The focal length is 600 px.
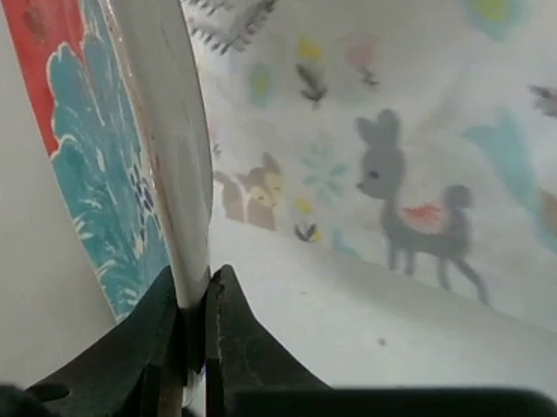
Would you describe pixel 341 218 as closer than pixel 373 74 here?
No

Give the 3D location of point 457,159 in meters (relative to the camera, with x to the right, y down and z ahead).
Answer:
(0.074, -0.020, 0.254)

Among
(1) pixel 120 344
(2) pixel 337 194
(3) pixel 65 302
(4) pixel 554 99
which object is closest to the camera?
(1) pixel 120 344

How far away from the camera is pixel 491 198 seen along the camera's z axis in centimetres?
24.5

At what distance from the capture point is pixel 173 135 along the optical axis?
13.1cm

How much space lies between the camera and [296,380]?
8.1 cm

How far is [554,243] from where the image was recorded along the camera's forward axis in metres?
0.228

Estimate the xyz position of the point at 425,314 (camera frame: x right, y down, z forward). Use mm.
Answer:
(71, 52, 300)

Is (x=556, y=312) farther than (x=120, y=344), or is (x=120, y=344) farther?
(x=556, y=312)

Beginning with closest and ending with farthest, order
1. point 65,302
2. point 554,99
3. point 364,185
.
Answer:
point 554,99
point 364,185
point 65,302

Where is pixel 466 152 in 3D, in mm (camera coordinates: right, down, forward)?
(76, -23, 249)

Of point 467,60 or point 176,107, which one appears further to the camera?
point 467,60

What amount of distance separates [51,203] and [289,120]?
1.730ft

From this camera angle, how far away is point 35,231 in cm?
76.5

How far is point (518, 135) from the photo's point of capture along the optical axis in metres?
0.228

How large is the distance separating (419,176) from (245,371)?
0.208 metres

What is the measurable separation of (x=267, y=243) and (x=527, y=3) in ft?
0.796

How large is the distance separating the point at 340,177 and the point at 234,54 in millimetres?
113

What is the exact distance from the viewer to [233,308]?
0.356 feet

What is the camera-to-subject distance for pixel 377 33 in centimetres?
26.9

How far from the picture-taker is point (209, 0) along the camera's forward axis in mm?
382

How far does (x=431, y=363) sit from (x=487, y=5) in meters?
0.174

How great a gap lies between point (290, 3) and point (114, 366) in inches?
10.51
